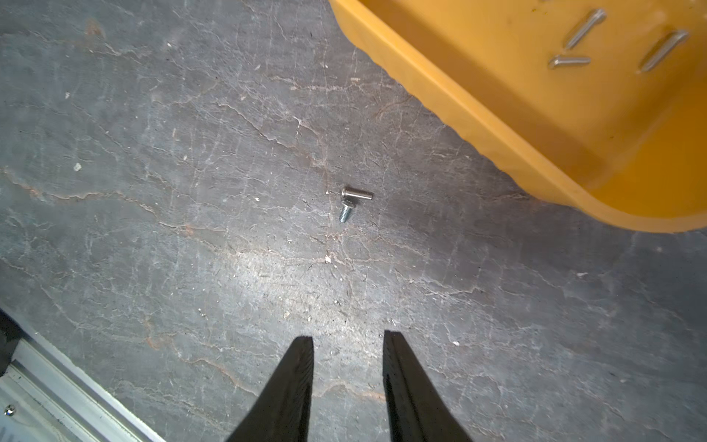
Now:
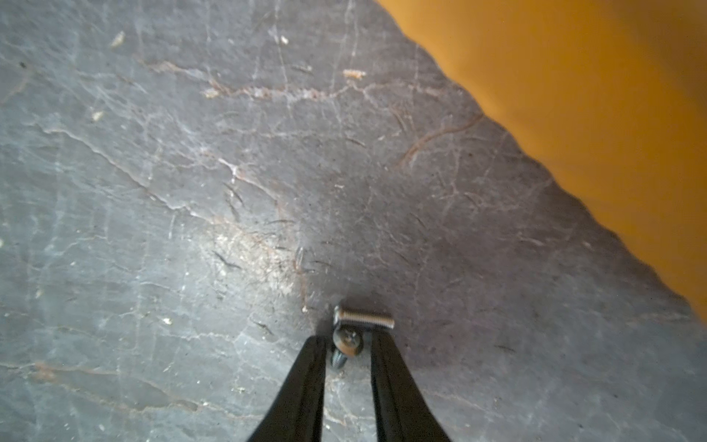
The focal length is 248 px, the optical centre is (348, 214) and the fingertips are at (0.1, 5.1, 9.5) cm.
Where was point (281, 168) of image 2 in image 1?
[320, 120]
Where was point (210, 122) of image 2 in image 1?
[291, 100]
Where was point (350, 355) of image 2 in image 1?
[349, 216]
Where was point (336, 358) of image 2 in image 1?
[342, 220]
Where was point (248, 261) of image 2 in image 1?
[301, 166]
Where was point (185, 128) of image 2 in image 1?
[280, 103]
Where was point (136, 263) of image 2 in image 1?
[247, 167]
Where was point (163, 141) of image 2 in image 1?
[269, 109]
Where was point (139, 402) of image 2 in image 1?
[234, 249]
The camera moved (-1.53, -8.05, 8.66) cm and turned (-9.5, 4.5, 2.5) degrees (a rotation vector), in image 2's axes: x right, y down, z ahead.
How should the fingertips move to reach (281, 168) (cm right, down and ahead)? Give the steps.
Same point in image 1: (320, 120)
Lens distortion: small, but non-square pixels can throw off triangulation
Depth ≈ 8.6 cm
Right of the camera = (x − centre x) × depth ÷ focal length = (281 − 348) × 8.6 ÷ 248 = -2.3 cm
Down from the camera = (y − centre y) × depth ÷ focal length = (168 − 214) × 8.6 ÷ 248 = -1.6 cm
From the fingertips = (right, down, depth) − fingertips = (-2.3, -1.6, 8.6) − (0.1, 5.1, 9.5) = (-2.4, -6.7, -0.9) cm
Would the fingertips close on that exact spot? no
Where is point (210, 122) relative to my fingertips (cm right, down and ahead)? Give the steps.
Same point in image 1: (291, 100)
Lens distortion: small, but non-square pixels can throw off triangulation
Depth ≈ 8.4 cm
Right of the camera ≈ -4.7 cm
Down from the camera ≈ -2.9 cm
From the fingertips = (right, down, depth) − fingertips = (-4.7, -2.9, 8.4) − (0.1, 5.1, 9.5) = (-4.8, -8.0, -1.1) cm
Would the fingertips close on that exact spot? no
